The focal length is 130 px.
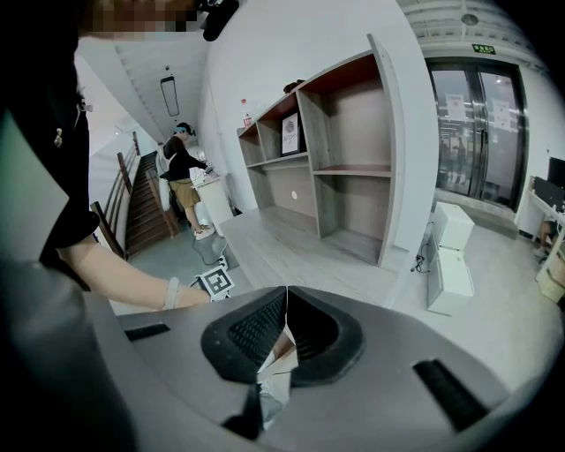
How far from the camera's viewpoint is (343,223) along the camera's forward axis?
0.580 meters

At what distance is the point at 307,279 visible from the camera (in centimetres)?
38.6

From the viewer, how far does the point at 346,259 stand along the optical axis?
1.383 feet

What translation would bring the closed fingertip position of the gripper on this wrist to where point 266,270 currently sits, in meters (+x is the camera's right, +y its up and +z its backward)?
(-0.055, -0.120, -0.349)

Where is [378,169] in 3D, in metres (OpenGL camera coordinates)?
(0.235, 0.130, -0.277)

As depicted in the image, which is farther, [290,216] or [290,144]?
[290,216]

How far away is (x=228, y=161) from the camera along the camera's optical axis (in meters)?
1.710

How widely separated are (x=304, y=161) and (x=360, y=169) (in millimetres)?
339

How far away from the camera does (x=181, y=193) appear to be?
5.126 ft

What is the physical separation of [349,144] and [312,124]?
0.150 metres

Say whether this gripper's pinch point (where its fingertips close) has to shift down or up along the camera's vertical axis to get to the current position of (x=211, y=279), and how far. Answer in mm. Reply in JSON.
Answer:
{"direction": "down", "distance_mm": 88}

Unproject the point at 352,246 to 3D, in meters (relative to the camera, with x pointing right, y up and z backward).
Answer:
(0.261, -0.093, -0.465)

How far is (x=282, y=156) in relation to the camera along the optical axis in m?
0.647

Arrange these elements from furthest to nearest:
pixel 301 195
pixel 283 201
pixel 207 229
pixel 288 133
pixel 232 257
pixel 207 229, pixel 232 257, pixel 283 201, pixel 301 195, pixel 288 133

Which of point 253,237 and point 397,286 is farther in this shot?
point 253,237

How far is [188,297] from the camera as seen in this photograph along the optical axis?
247mm

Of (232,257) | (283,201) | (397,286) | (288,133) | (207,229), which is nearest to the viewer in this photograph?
(397,286)

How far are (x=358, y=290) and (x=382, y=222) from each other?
0.886 feet

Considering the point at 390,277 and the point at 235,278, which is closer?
the point at 390,277

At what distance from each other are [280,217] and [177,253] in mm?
1894

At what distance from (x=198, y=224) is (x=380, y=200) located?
225.2 centimetres

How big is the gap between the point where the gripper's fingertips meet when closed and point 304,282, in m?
0.311

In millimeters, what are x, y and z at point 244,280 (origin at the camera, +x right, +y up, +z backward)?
(-337, -498, -1056)

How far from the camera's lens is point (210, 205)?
160.8 cm

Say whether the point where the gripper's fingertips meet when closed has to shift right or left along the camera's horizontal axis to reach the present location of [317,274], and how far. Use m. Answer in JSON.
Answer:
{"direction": "right", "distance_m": 0.113}

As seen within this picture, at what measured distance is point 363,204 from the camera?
1.525 feet
